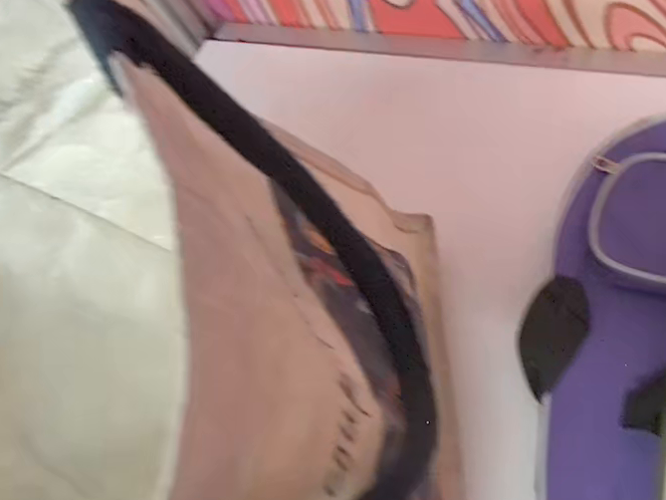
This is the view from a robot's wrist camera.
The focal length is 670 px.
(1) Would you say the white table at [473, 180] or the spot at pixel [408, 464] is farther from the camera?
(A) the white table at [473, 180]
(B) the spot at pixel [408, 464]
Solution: (A) the white table at [473, 180]
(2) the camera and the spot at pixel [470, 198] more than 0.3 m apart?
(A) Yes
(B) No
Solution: (A) Yes
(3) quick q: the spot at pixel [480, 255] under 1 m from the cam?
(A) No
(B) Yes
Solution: (B) Yes
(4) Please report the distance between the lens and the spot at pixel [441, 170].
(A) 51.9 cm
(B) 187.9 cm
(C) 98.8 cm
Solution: (A) 51.9 cm
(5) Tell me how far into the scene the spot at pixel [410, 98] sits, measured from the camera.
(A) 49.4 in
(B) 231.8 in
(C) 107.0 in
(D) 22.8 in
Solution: (D) 22.8 in
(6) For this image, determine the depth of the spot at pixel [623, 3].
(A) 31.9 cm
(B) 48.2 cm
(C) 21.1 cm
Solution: (B) 48.2 cm
